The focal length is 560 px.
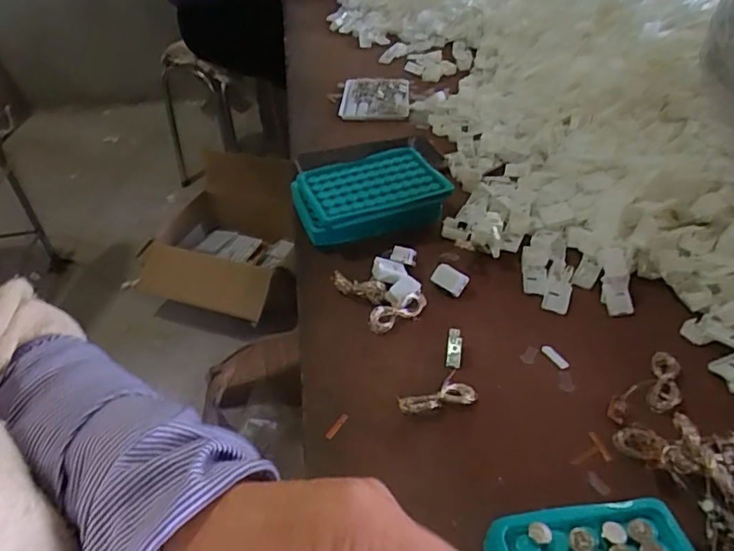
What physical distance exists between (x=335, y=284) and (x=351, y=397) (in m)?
0.12

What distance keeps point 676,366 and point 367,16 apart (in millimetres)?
904

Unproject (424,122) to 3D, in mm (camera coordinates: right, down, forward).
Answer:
(77, -207, 761)

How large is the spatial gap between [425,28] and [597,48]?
15.45 inches

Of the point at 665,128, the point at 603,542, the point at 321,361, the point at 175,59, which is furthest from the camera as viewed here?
the point at 175,59

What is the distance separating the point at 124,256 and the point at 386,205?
5.628 feet

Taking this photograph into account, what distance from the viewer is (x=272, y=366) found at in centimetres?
106.3

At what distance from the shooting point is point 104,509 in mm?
230

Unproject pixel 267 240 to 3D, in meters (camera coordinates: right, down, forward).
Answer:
(-0.294, -0.105, 1.636)

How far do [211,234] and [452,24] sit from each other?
42.01 inches

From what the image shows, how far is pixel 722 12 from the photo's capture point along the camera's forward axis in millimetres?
501

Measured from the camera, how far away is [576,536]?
0.29 metres

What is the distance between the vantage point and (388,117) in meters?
0.79

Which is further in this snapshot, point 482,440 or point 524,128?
point 524,128

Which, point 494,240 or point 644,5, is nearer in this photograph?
point 494,240

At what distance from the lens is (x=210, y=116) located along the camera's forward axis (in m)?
2.05

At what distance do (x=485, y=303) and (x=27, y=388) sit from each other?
0.34 m

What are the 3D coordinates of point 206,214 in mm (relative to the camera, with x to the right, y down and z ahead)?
(-532, -201, 1823)

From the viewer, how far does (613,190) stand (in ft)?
1.76

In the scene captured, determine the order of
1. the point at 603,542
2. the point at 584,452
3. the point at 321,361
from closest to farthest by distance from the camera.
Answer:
the point at 603,542 → the point at 584,452 → the point at 321,361

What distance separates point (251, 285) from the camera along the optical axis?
1393 millimetres

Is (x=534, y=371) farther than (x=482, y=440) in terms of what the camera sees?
Yes

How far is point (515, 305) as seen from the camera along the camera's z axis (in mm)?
480
